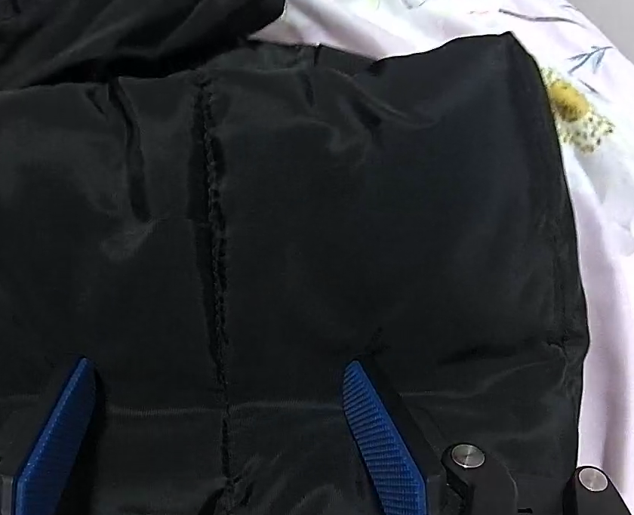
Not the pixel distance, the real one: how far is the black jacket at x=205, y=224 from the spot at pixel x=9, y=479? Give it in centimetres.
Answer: It's about 8.1 cm.
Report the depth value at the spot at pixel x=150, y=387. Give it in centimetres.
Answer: Approximately 10.8 cm.
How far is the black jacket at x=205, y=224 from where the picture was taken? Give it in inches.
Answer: It's 4.8 in away.
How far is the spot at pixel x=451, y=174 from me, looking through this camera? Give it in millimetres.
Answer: It's about 139 mm away.
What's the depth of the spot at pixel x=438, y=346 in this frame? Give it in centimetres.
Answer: Looks like 12.6 cm.
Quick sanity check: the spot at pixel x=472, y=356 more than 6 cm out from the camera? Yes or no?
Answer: yes
